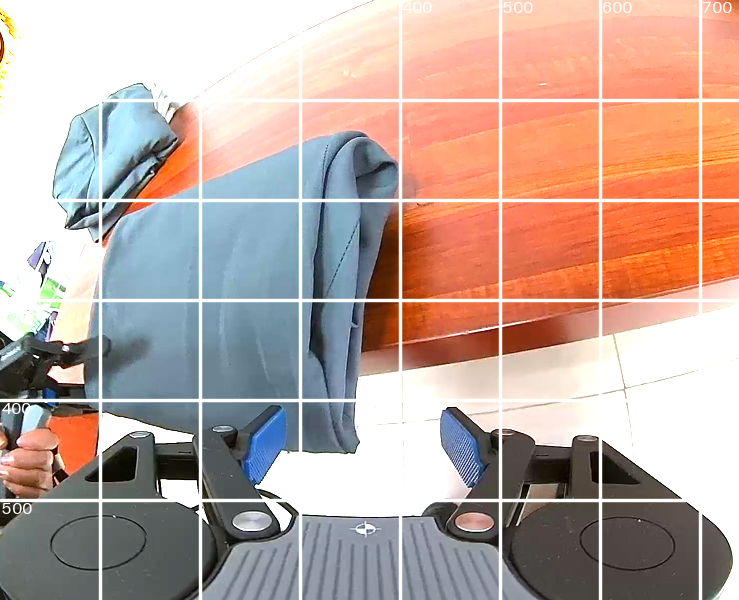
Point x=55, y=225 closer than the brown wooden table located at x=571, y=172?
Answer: no
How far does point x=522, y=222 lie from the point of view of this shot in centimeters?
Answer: approx. 22.9 cm
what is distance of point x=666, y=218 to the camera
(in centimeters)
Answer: approx. 18.3 cm
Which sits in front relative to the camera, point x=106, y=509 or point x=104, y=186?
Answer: point x=106, y=509
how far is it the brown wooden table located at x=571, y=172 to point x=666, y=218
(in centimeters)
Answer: approx. 7.4 cm
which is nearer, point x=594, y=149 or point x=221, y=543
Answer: point x=221, y=543
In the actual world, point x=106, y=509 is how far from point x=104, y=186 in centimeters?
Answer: approx. 69.2 cm
